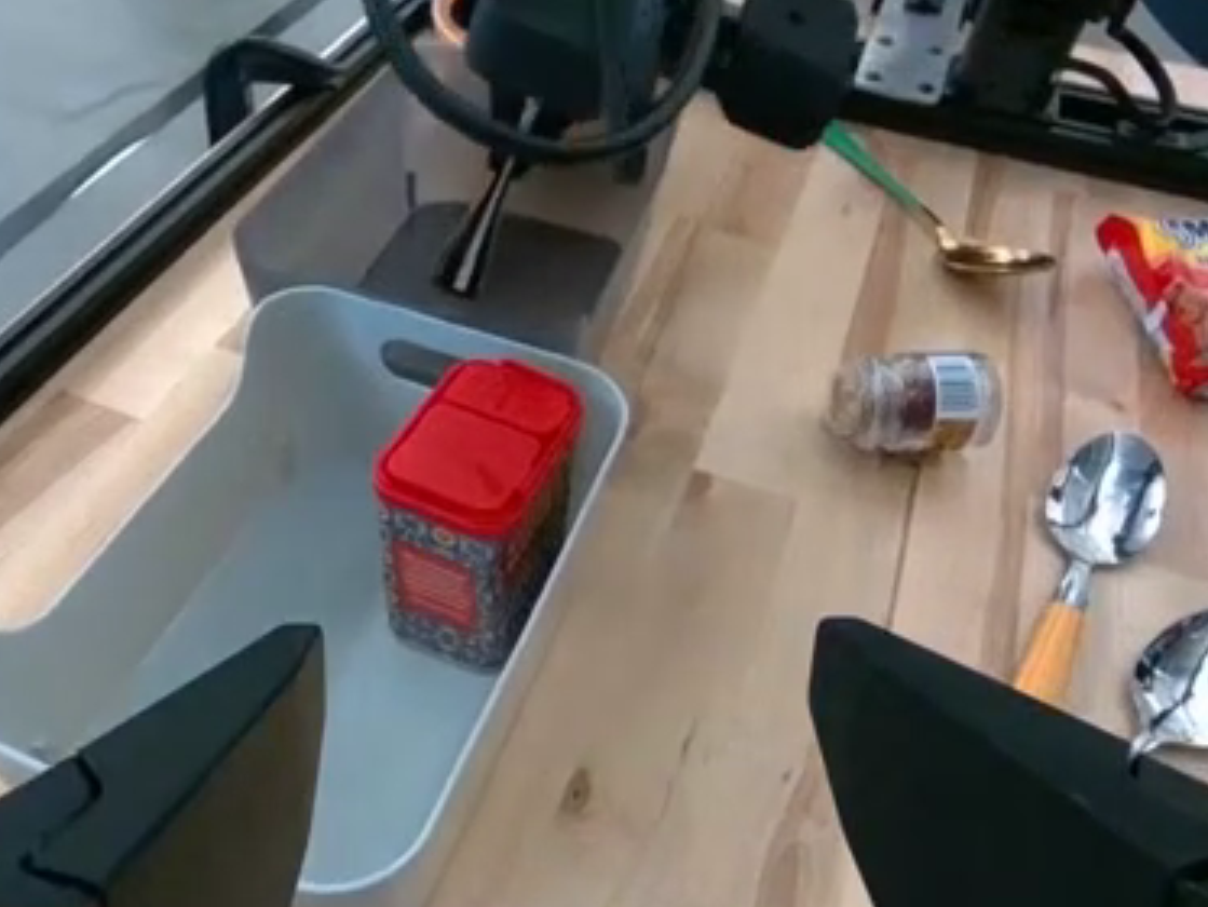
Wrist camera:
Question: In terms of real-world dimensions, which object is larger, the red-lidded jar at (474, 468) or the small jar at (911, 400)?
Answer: The red-lidded jar.

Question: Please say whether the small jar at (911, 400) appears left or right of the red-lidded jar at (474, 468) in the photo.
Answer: Right.

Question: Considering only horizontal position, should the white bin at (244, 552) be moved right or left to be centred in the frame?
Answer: Right.

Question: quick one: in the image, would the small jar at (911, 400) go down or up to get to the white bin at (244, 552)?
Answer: Down.

